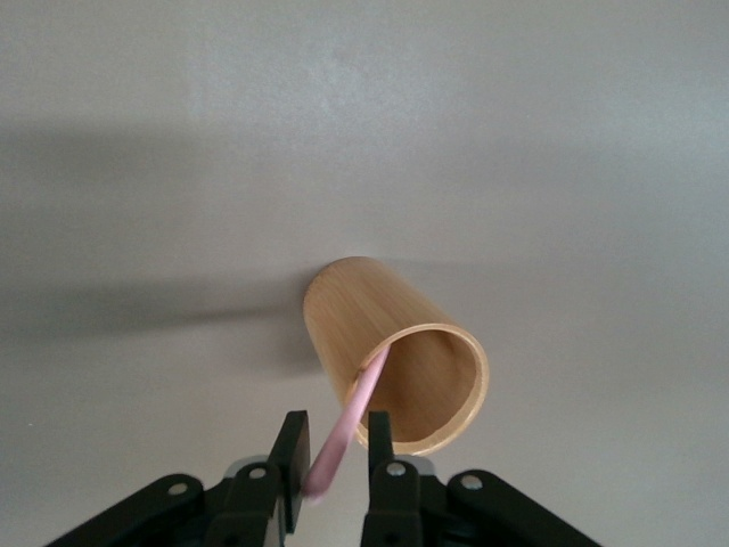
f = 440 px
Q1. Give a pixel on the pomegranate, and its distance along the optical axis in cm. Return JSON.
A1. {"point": null, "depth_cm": null}

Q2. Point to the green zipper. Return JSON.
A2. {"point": null}

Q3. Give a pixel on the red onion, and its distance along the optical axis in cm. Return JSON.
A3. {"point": null, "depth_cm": null}

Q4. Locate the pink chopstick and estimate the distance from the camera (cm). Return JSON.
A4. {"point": [345, 427], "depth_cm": 17}

